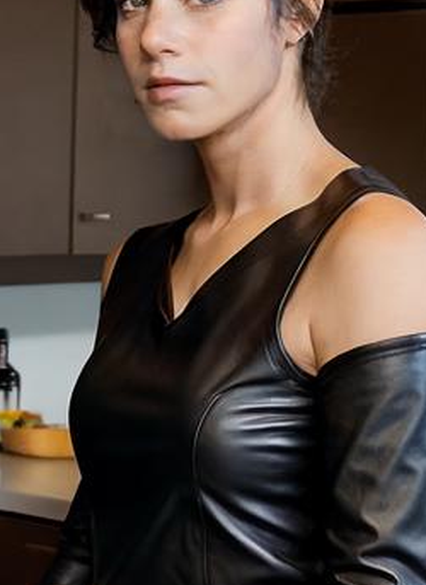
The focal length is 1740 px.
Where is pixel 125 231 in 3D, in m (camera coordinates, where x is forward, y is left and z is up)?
(3.40, 0.17, 0.12)

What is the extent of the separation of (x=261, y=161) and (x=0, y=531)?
5.39 feet

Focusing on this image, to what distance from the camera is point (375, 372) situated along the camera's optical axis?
1.44m

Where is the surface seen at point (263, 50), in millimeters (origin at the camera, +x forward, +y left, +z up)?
(1594, -46, 221)

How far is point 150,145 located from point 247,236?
182cm

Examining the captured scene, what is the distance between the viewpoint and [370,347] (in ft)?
4.75

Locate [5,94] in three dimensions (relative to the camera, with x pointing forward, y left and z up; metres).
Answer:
(3.13, 0.37, 0.35)

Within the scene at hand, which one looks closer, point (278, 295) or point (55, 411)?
point (278, 295)

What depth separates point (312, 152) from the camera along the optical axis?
164 cm

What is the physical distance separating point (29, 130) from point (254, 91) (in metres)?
1.63

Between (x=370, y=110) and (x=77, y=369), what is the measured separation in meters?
1.05

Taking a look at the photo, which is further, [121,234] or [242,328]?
[121,234]

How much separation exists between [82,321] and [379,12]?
1071mm

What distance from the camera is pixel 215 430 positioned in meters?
1.52

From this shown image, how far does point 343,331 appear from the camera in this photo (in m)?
1.48

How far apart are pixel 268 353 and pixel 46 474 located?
183 centimetres

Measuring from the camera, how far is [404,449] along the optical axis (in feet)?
4.72

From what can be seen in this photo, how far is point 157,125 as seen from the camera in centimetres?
159

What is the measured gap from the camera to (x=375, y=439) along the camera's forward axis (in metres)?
1.44

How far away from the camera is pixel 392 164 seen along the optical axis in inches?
125
